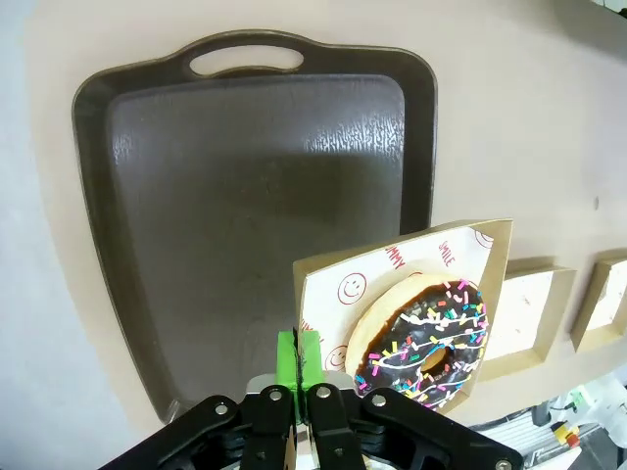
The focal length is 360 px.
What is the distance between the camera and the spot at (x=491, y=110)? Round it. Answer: 0.29 m
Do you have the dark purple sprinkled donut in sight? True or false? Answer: True
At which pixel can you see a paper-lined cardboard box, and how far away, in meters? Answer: (x=411, y=258), 0.17 m
